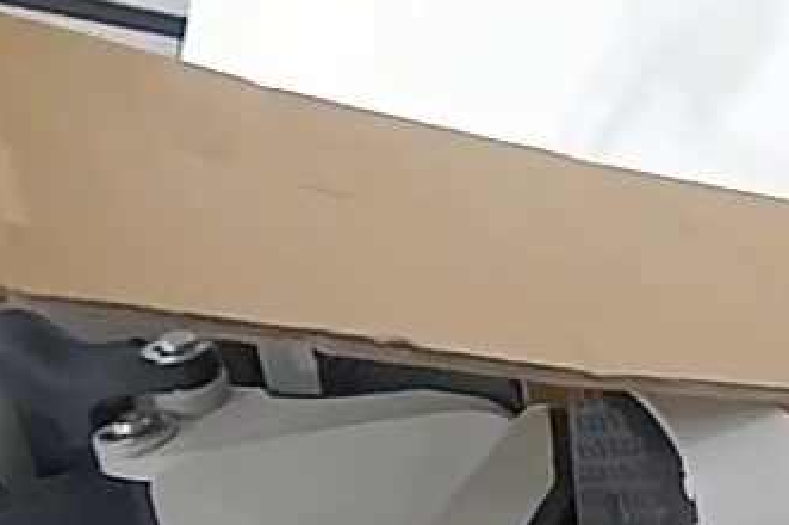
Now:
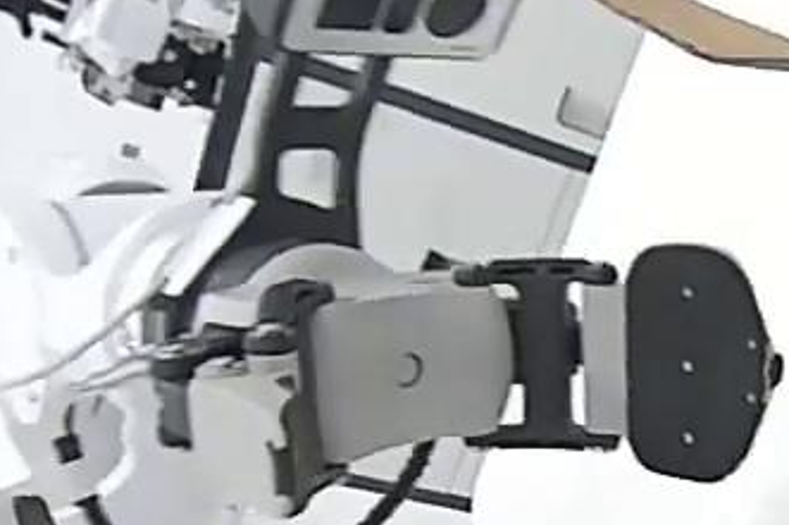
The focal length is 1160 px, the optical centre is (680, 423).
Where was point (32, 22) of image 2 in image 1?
out of view
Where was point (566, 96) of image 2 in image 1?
out of view
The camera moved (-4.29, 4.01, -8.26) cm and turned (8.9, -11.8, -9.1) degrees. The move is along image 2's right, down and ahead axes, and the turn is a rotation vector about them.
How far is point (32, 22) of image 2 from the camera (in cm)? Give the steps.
Match in image 1: out of view, so can't triangulate
Estimated depth ~ 214.0 cm
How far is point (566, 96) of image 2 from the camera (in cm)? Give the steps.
Match in image 1: out of view, so can't triangulate
Estimated depth ~ 96.1 cm
